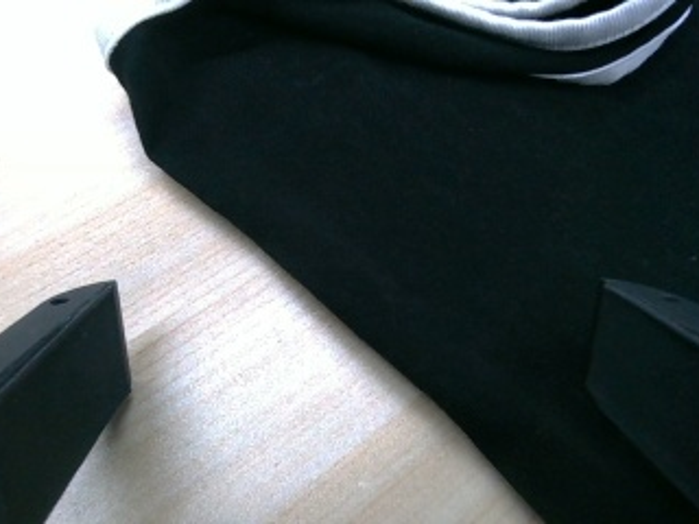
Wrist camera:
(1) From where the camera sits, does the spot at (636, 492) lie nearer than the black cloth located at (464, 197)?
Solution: Yes.
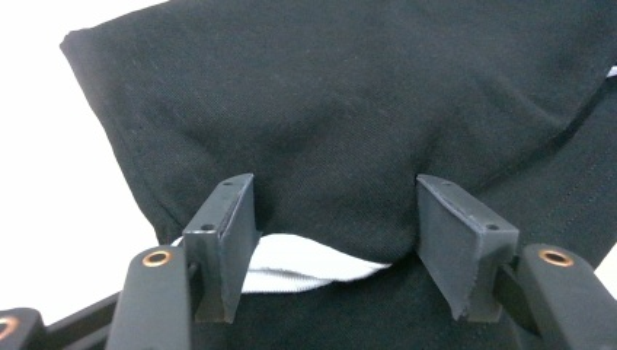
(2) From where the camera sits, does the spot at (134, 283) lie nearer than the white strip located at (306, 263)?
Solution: Yes.
